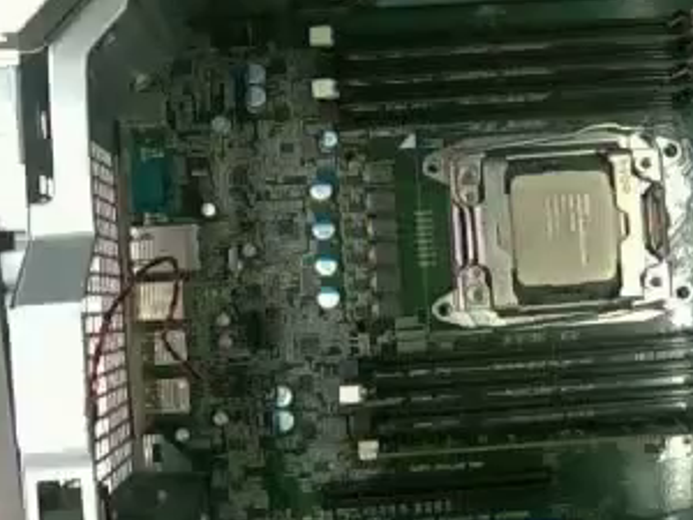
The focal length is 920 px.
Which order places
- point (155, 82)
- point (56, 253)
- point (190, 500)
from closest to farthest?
1. point (56, 253)
2. point (190, 500)
3. point (155, 82)

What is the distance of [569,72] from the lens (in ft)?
1.19

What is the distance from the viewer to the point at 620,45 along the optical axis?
36.2cm

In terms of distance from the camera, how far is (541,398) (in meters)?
0.36

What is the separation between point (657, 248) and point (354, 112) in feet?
0.42

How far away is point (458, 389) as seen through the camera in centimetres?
35.6

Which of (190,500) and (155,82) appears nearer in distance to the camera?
(190,500)

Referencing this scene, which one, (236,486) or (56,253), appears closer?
(56,253)

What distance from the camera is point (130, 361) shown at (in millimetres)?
318

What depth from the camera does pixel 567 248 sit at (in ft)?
1.16

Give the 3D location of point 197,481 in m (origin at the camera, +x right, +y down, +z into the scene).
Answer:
(-0.056, 0.083, 0.341)

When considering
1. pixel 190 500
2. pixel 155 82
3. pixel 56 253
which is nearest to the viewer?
pixel 56 253

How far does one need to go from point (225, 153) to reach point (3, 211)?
3.83 inches

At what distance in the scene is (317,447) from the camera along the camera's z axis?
35.5 cm

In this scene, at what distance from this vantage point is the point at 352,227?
35.8cm

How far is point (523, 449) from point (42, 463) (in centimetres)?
20.8

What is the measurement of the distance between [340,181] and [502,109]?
0.07m

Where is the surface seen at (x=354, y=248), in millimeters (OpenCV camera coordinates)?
(3, -4, 357)

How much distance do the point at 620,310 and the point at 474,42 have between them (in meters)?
0.12

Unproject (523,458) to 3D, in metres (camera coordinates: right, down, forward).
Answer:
(0.069, 0.077, 0.357)

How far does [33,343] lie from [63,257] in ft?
0.07

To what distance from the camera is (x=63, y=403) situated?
0.666 ft

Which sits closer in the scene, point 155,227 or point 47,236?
point 47,236
